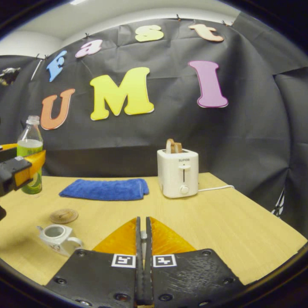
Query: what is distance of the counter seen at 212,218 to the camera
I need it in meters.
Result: 0.295 m
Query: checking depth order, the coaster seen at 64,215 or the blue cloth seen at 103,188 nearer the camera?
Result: the coaster
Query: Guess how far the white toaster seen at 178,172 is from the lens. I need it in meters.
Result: 0.412 m
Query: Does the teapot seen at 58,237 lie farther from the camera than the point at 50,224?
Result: no
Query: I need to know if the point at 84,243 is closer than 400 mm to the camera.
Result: yes
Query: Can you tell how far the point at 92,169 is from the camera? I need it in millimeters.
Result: 690 mm
